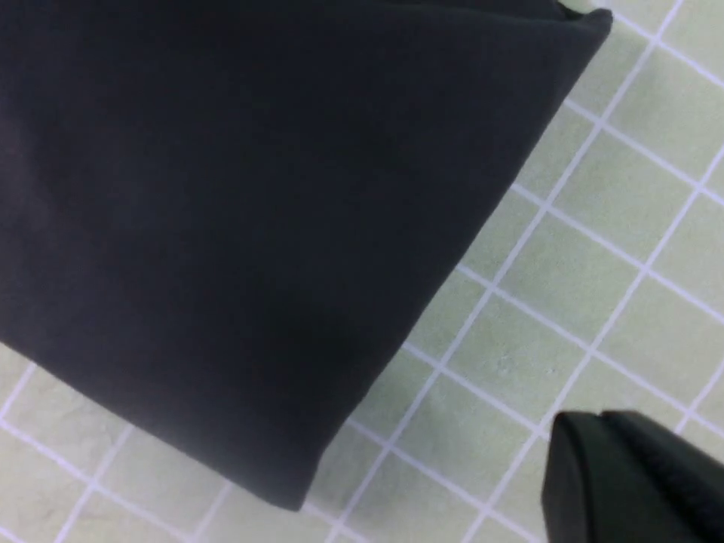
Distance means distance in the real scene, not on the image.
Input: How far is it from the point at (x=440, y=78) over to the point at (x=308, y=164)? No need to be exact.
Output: Close to 6 cm.
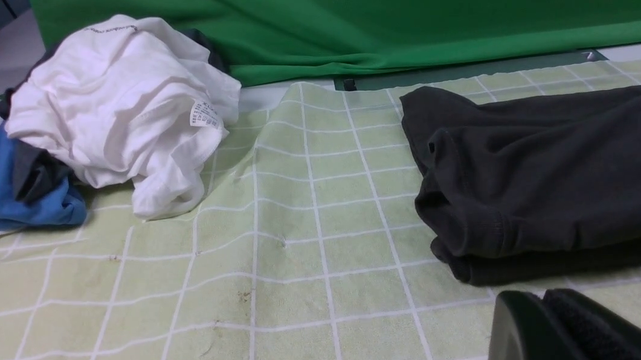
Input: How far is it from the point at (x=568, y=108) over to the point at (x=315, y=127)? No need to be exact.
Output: Close to 23 cm.
